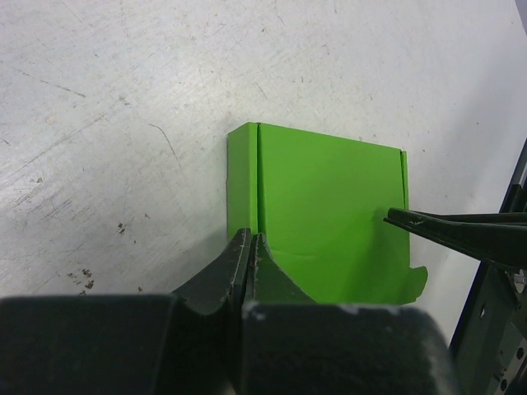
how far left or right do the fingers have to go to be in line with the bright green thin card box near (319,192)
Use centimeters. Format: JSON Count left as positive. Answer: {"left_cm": -3.5}
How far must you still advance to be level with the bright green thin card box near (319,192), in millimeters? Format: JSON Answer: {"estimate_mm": 32}
